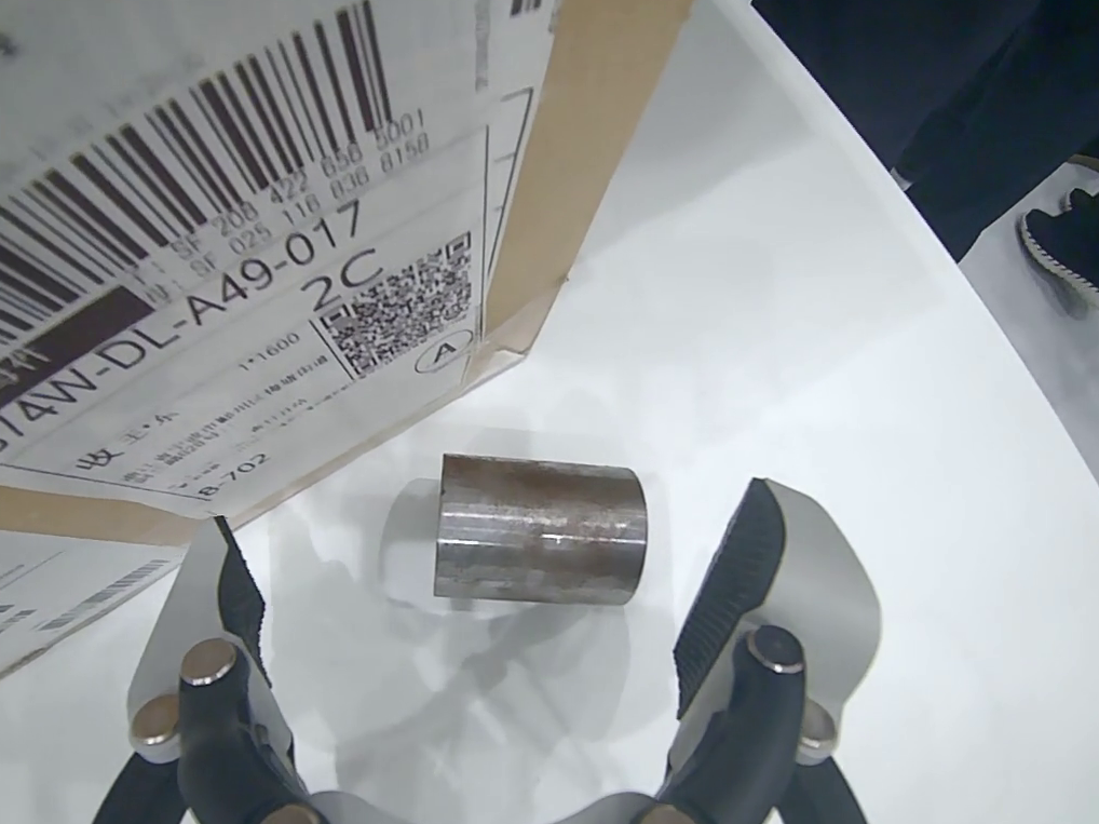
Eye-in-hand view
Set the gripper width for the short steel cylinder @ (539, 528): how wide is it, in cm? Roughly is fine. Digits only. 4
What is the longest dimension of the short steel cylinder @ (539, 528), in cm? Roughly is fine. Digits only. 5
